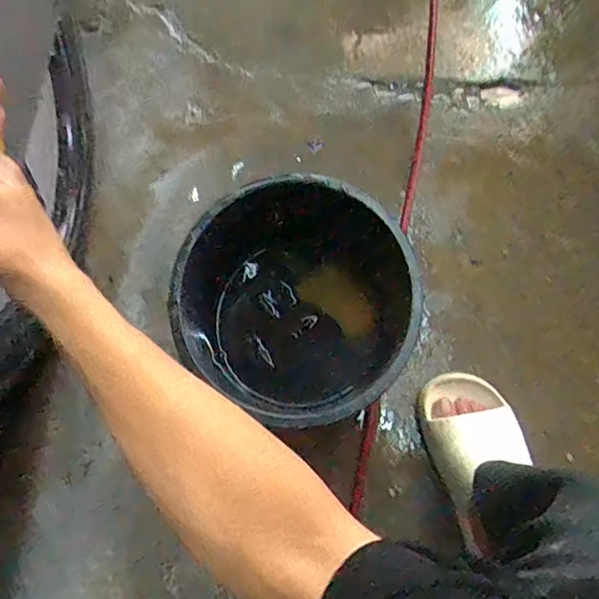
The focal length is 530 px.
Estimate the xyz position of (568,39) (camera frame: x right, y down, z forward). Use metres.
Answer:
(0.441, -0.427, 0.869)

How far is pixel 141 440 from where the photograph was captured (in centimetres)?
30.9

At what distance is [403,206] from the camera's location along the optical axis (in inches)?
32.44

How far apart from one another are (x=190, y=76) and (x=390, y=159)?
1.143 feet

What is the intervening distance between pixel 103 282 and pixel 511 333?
589mm

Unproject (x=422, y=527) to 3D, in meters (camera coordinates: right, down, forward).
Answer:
(0.155, 0.287, 0.667)

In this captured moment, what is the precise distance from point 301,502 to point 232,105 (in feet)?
2.341

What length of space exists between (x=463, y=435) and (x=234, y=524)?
439 millimetres

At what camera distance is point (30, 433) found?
0.714m

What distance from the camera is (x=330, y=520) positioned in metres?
0.300

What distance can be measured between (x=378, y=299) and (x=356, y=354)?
0.084 m

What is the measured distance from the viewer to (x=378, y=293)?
611 mm

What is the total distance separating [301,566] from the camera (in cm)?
28.4

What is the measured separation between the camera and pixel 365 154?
843 mm

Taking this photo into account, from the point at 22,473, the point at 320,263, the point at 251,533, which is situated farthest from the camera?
the point at 22,473

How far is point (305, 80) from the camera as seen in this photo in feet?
2.873

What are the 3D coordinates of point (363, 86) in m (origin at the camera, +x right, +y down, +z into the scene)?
(0.103, -0.342, 0.850)

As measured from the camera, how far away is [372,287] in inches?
24.12

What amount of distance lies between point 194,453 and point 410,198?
0.613m

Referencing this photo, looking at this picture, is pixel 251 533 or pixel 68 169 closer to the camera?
pixel 251 533

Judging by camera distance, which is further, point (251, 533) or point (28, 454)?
point (28, 454)

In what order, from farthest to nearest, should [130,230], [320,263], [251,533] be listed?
1. [130,230]
2. [320,263]
3. [251,533]

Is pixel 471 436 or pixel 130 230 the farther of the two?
pixel 130 230
